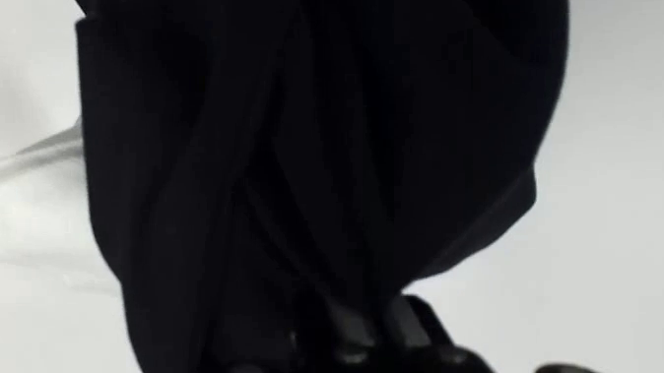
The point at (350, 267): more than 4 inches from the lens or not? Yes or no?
Yes
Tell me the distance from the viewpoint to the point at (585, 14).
18.1 inches
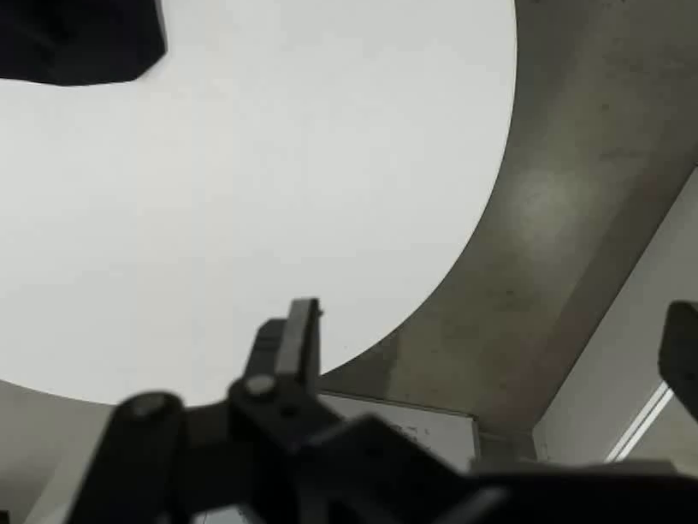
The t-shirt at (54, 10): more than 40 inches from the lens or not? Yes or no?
No
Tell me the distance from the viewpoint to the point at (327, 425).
4.0 inches
